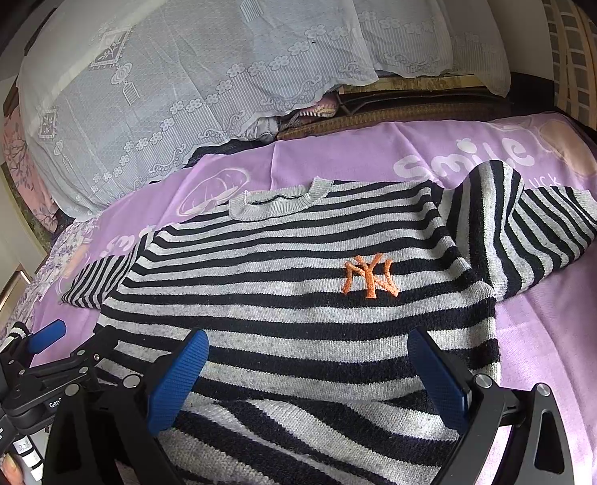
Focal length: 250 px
Q: How far off is pixel [224, 393] from whoever took this picture? Reply in plain English.
A: Looks like 14.1cm.
Q: How far off is pixel [178, 312] from whoever took this picture? Reply in plain English.
A: Looks like 21.8cm.
Q: How far off is pixel [253, 125] from whoever took this picture? Reply in plain English.
A: Looks like 62.9cm.
Q: How far off is pixel [313, 58] from whoever took this picture? Reply in plain English.
A: Looks like 48.0cm.
Q: How far off is pixel [189, 317] from whoever took this picture? Reply in plain English.
A: Looks like 20.7cm.
